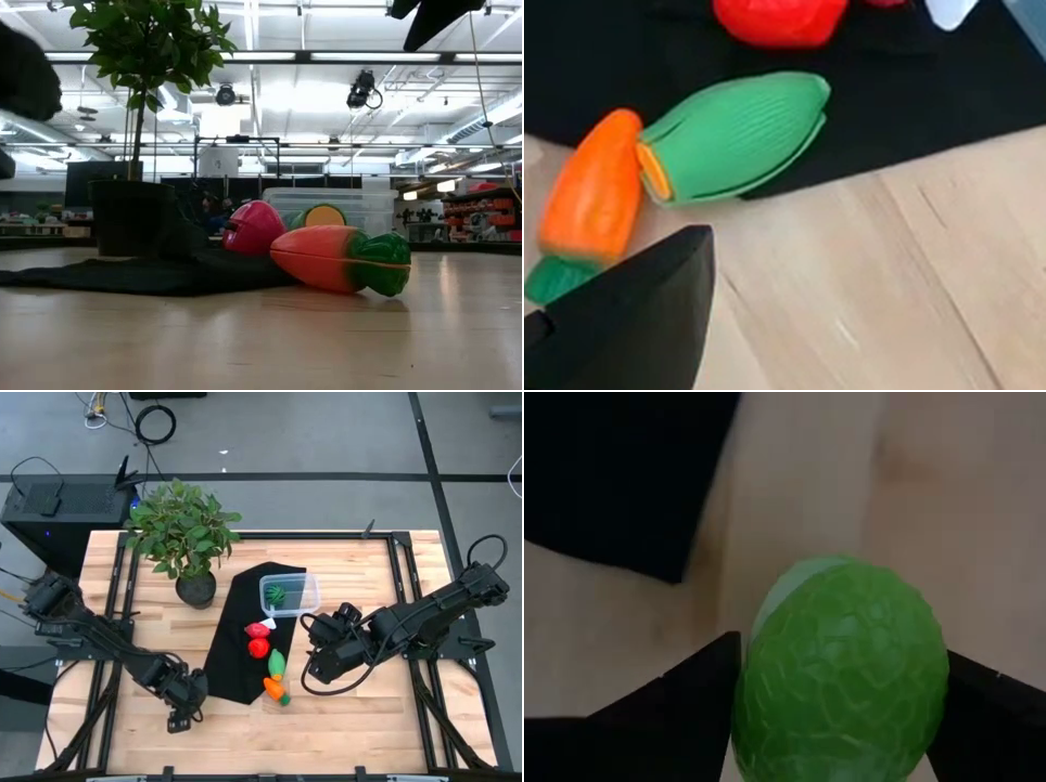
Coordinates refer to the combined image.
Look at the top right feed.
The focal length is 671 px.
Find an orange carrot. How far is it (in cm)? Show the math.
Pixel: (591, 192)
Edges: (578, 256), (622, 109)
Size in the image = sqrt((622 - 578)^2 + (256 - 109)^2) = 153 px
Real size: about 6.7 cm
Distance = focal length * real size / size in the image = 671 * 6.7 / 153 = 29.4 cm
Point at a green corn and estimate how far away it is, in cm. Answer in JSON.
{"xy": [731, 133], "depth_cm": 28.1}
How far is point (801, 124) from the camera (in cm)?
30.1
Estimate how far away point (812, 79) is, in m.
0.311
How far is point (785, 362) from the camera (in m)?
0.306
